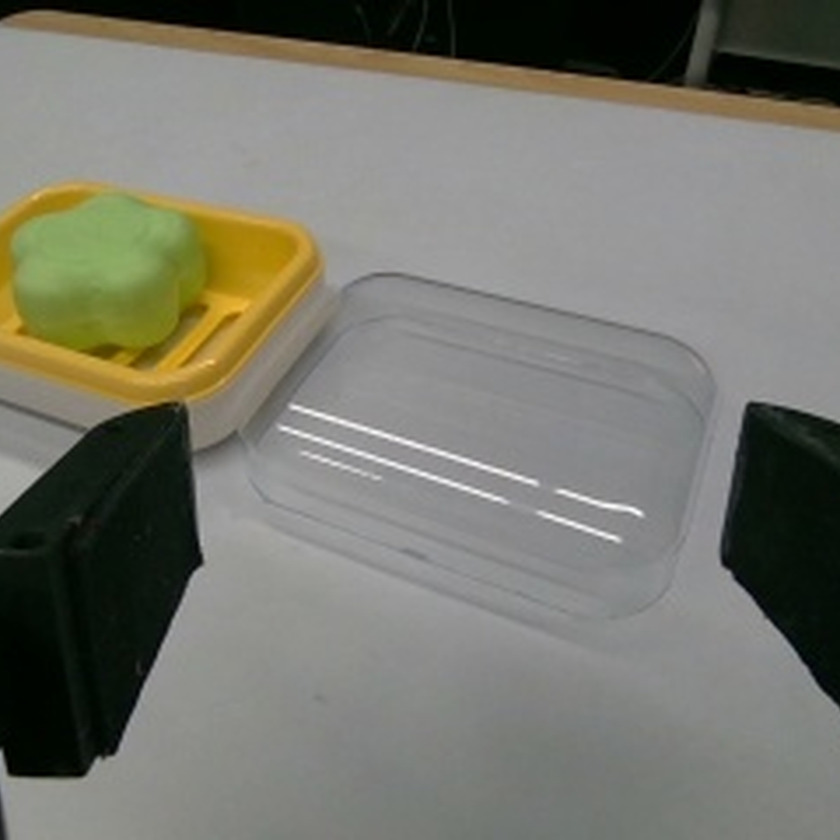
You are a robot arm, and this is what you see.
Question: Turn the picture a full 360 degrees. Is the green flower-shaped soap bar located at (x=110, y=253) now to the left or right of the lid located at (x=474, y=432)?
Answer: left

Question: If this photo were flipped top to bottom, would the lid located at (x=474, y=432) appear to the left or right of the green flower-shaped soap bar located at (x=110, y=253)?
Answer: right

